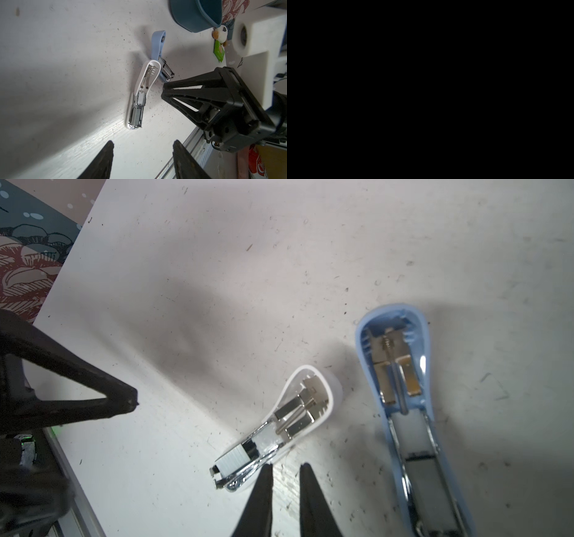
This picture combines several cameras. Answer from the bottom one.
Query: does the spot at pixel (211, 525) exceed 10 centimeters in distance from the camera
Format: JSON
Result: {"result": true}
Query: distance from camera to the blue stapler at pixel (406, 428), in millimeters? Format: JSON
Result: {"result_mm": 103}
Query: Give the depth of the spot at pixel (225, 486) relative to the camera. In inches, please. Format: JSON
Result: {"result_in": 5.5}
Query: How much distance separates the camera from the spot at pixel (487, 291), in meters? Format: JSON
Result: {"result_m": 0.114}
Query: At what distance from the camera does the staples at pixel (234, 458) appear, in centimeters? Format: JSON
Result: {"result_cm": 13.7}
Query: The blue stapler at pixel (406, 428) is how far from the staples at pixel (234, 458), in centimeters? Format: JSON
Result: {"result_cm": 10.4}
